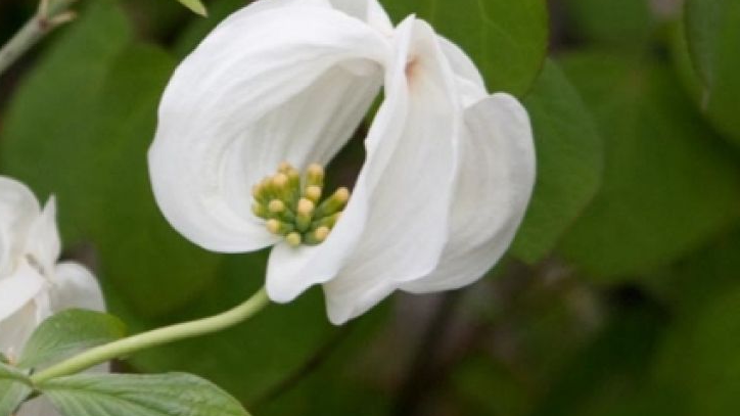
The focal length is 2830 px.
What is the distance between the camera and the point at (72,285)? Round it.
I'd say 16 in.
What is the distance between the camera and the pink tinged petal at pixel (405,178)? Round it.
I'd say 15 in.
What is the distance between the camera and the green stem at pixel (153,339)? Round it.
I'd say 15 in.
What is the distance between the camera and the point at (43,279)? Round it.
I'd say 16 in.
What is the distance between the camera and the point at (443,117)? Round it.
I'd say 15 in.
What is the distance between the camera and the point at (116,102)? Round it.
I'd say 19 in.
